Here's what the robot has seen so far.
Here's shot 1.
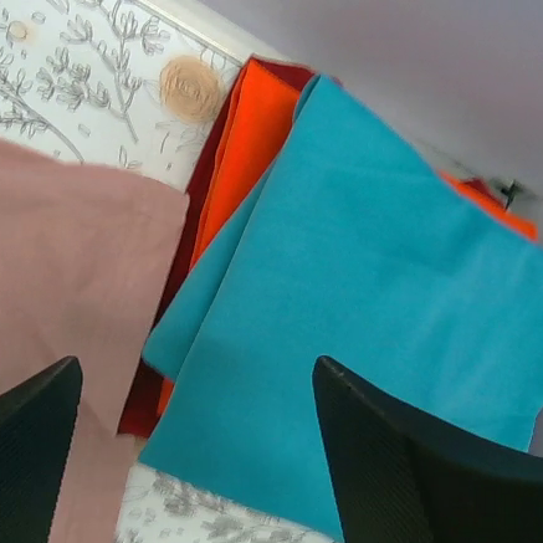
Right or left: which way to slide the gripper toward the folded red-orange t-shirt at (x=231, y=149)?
right
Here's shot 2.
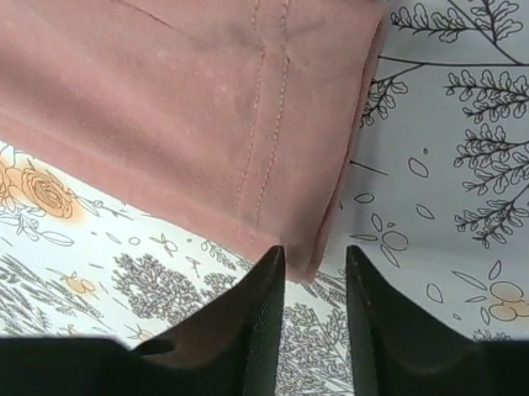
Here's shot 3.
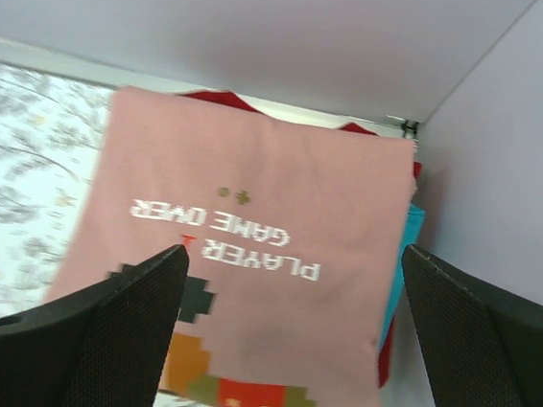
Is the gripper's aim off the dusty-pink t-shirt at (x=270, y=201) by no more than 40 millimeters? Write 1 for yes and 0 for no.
0
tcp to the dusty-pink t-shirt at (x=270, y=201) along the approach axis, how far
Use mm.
97
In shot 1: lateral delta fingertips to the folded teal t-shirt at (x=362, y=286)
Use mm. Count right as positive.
+77
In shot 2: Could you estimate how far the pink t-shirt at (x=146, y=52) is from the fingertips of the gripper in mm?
78
